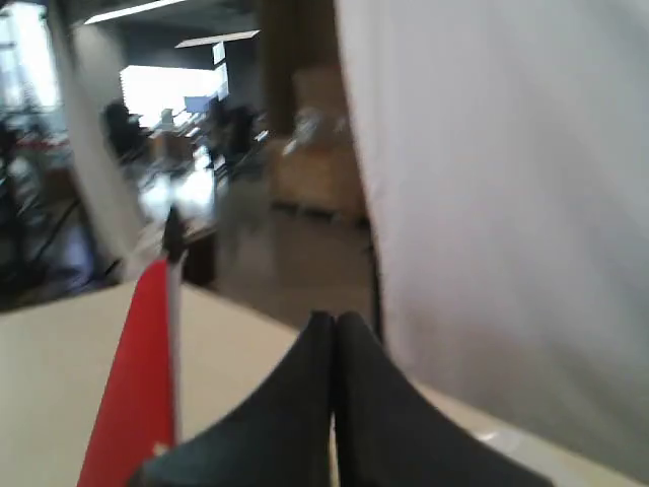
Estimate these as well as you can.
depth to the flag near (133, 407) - 243 mm
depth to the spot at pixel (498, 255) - 652 mm
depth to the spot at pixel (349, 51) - 705 mm
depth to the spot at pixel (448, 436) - 67 mm
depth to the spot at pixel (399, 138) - 695 mm
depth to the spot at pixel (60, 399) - 577 mm
